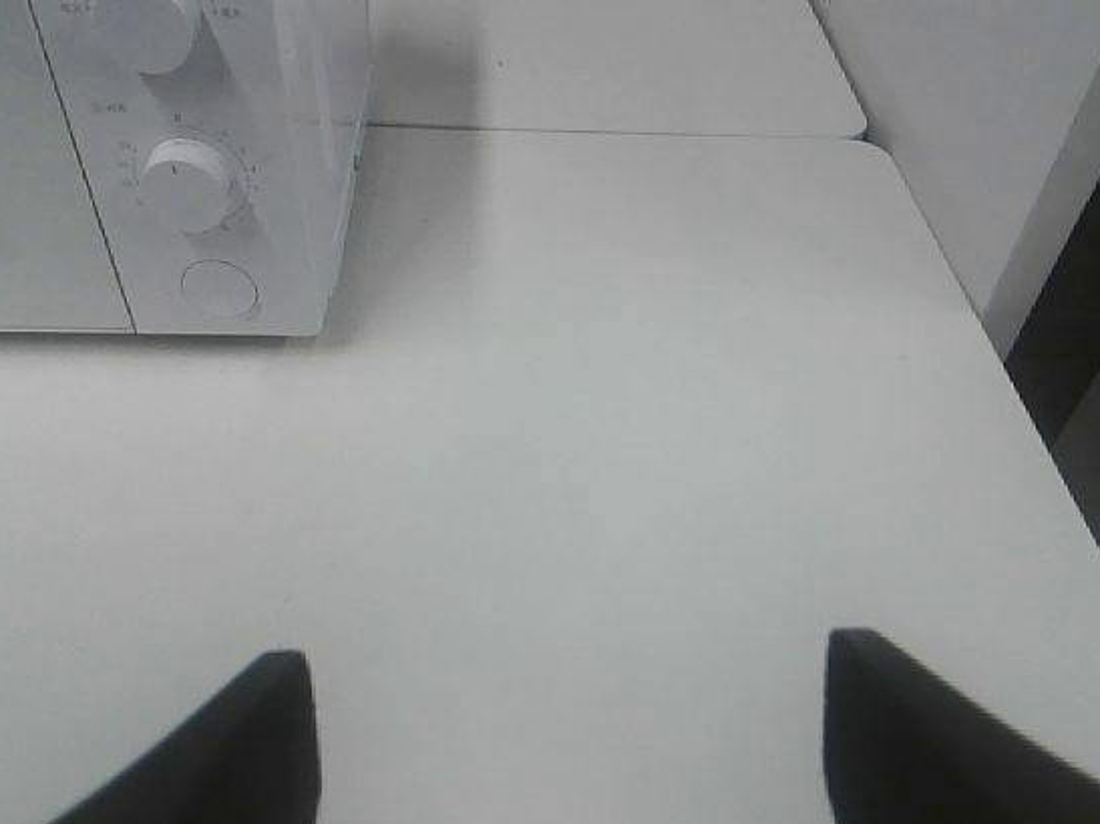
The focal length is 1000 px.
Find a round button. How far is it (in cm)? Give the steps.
Position in the image: (220, 290)
Edges: (184, 290), (256, 290)
Size in the image = 256 - 184 = 72 px
Physical size ≈ 3.4 cm
Depth = focal length * physical size / size in the image = 1000 * 3.4 / 72 = 47.2 cm
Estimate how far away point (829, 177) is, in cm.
66.4
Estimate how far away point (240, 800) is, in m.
0.098
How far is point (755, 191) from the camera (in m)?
0.649
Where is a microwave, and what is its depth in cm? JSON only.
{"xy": [135, 165], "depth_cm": 43.7}
